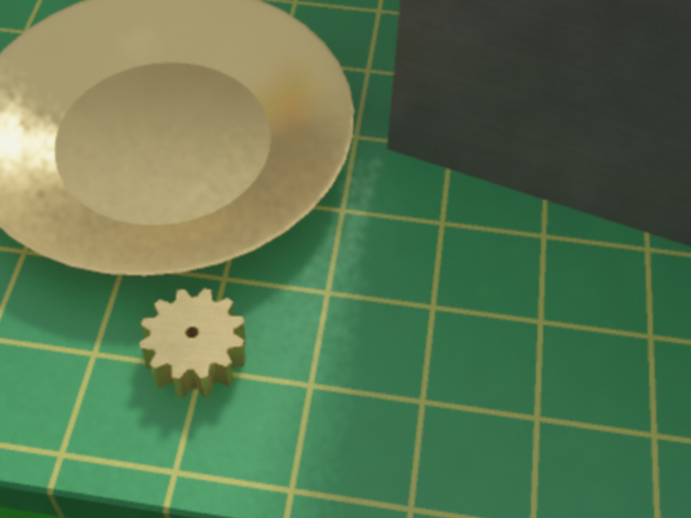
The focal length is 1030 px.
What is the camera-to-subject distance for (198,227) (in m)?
0.516

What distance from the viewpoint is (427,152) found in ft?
1.798

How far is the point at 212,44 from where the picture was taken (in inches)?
23.20

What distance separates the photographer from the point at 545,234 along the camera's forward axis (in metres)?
0.528

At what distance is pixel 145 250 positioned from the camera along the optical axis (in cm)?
49.8

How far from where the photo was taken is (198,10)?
593 mm

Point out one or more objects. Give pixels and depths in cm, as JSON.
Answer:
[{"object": "plate", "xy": [157, 130], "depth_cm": 55.7}, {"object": "gear", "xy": [193, 343], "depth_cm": 46.4}]

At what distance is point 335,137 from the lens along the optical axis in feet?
1.756

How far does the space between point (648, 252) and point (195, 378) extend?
0.767 feet

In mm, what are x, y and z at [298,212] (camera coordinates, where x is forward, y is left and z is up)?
(503, 23, 23)

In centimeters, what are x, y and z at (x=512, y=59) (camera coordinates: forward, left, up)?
(47.6, -7.6, 9.2)

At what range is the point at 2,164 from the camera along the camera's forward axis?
1.725ft
